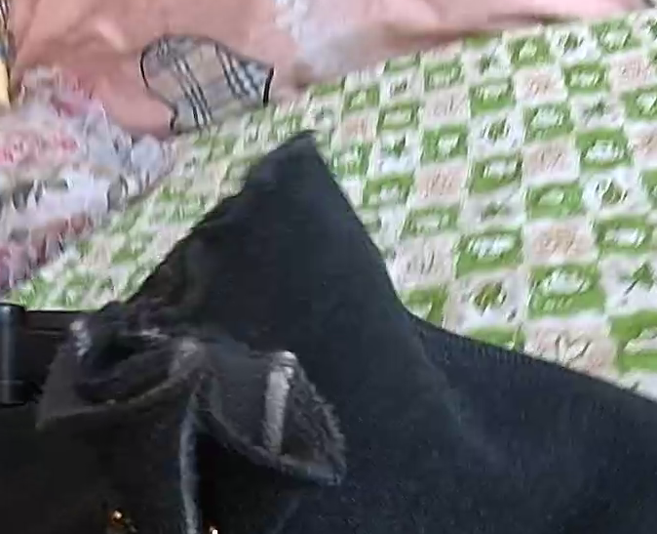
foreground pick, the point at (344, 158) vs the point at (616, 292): point at (616, 292)
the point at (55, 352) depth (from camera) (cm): 9.5
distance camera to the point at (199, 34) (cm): 63.1
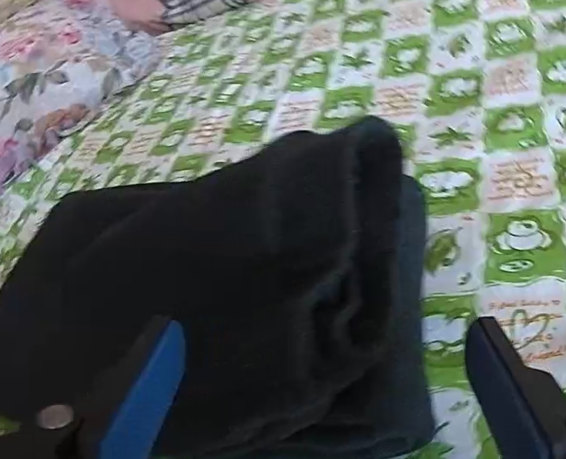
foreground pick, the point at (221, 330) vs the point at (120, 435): point at (120, 435)
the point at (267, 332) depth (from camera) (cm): 14.7
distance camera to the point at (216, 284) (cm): 17.6
